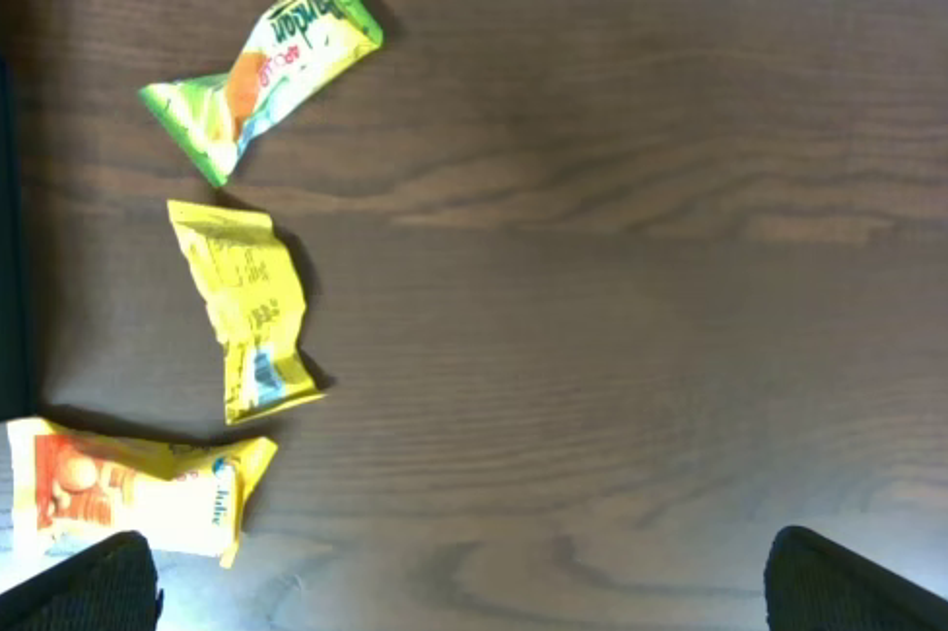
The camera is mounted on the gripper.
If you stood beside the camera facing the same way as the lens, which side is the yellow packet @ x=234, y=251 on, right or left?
left
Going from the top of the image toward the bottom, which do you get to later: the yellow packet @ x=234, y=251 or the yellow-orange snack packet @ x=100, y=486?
the yellow-orange snack packet
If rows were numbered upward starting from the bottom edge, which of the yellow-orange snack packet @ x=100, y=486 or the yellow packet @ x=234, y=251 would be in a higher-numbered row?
the yellow packet
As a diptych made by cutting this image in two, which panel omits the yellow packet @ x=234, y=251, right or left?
right
